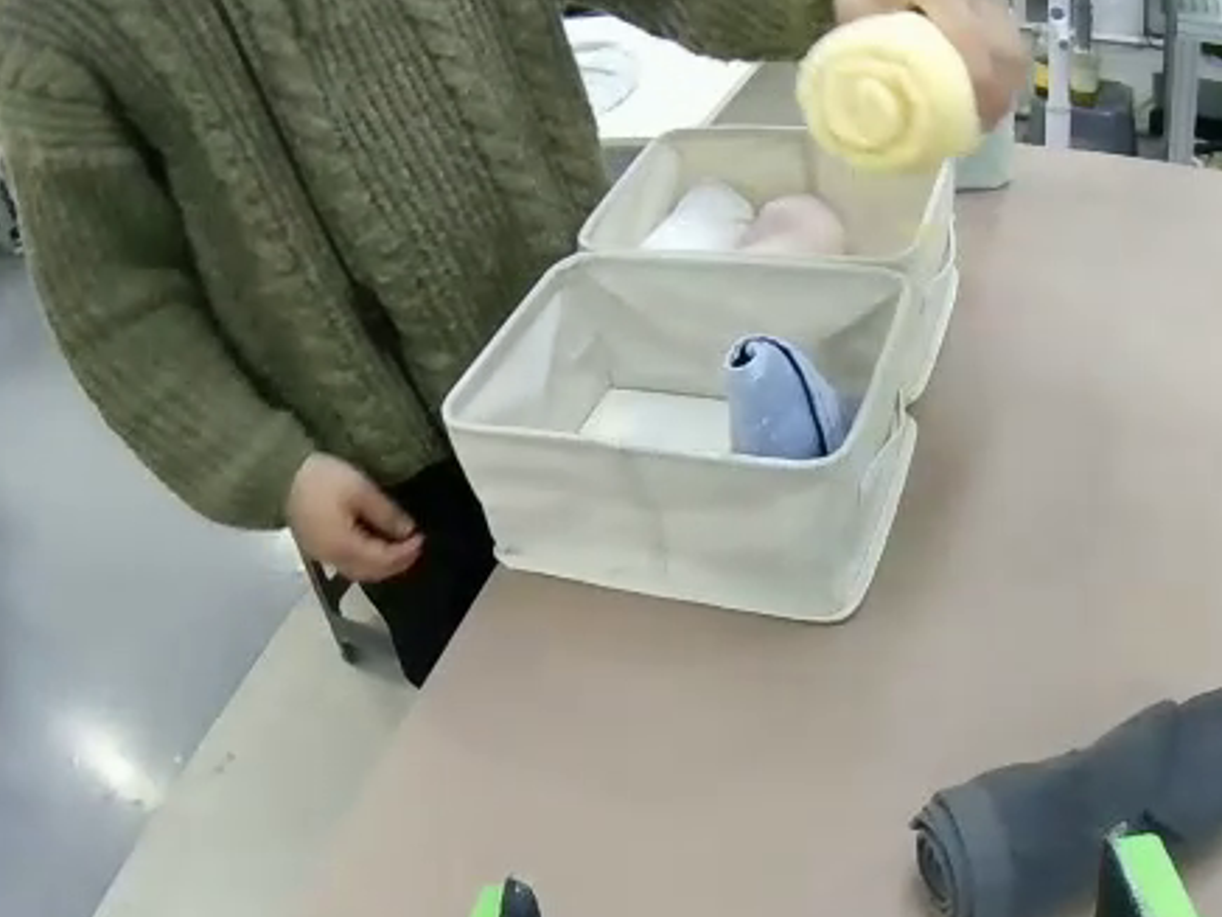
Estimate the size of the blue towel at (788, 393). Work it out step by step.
Actual size ≈ 6.8 cm
Edges: (788, 346), (788, 458)
Apparent size = 458 - 346 = 112 px
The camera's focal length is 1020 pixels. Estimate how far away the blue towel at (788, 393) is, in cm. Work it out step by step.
Depth = focal length · actual size / apparent size = 1020 · 6.8 / 112 = 61.9 cm
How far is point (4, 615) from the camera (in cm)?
215.2
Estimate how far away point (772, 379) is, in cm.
57.2
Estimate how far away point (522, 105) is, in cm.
72.0
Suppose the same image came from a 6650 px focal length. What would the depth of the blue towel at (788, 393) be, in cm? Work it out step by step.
Depth = focal length · actual size / apparent size = 6650 · 6.8 / 112 = 403.8 cm
